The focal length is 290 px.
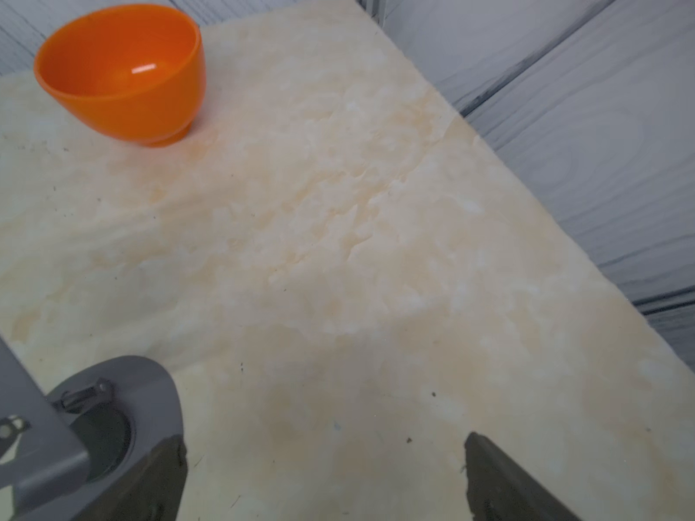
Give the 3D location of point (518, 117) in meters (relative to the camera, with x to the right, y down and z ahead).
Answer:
(0.152, -0.119, 0.282)

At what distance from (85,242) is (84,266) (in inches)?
0.75

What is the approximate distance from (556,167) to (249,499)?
314mm

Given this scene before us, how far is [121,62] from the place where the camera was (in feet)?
0.71

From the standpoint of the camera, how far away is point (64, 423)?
3.11 inches

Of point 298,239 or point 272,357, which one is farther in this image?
point 298,239

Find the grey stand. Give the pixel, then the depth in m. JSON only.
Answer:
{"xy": [5, 406], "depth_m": 0.070}

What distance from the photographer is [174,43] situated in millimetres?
227

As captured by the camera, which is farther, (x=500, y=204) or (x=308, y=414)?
(x=500, y=204)

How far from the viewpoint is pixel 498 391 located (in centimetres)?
16.8

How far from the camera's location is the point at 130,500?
0.06 metres

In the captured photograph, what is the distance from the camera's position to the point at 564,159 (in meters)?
0.26

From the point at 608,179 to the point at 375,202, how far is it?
17.6 cm

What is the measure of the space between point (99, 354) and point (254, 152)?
0.17 meters

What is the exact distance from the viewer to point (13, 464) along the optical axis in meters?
0.07

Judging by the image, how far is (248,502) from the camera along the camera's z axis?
13.2 cm

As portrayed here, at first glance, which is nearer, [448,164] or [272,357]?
[272,357]

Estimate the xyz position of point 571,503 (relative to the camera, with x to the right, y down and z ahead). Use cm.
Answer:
(10.9, 11.1, 14.5)
